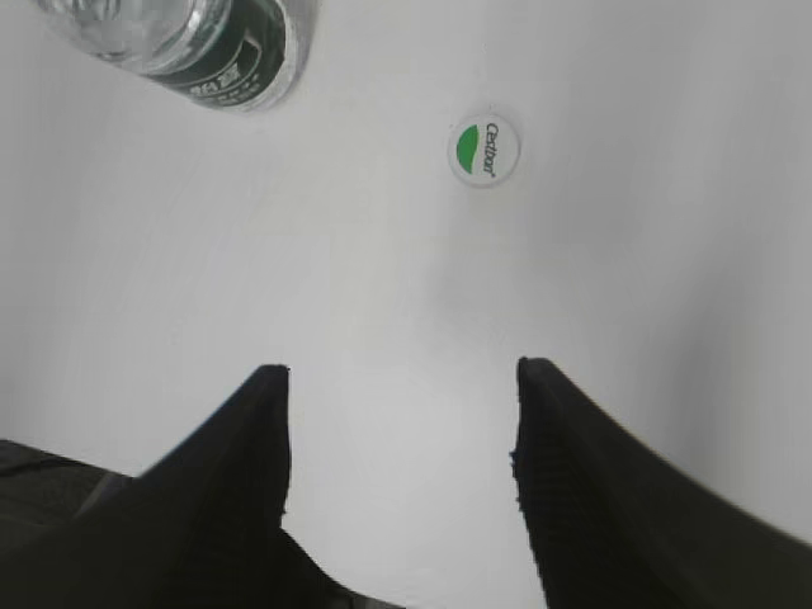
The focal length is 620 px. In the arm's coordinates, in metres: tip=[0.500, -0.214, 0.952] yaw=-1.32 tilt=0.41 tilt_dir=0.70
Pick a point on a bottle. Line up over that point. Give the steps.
Bottle: at (230, 53)
Where the gripper would land: (463, 312)
Offset right in the picture ≈ -0.081 m
Offset up in the picture ≈ 0.102 m
Picture right, in the arm's axes = (cos(yaw), sin(yaw)) = (cos(-1.32), sin(-1.32)) = (0.248, -0.969)
Picture up, in the arm's axes = (-sin(yaw), cos(yaw)) = (0.969, 0.248)
Move = offset right × picture right + offset up × picture up = -0.081 × (0.248, -0.969) + 0.102 × (0.969, 0.248) = (0.079, 0.104) m
Goal = tip + move = (0.500, -0.214) + (0.079, 0.104) = (0.579, -0.110) m
Distance to move = √(0.079² + 0.104²) = 0.131 m
Lined up to begin with (within 0.02 m)? 0.131 ≥ 0.02, so no
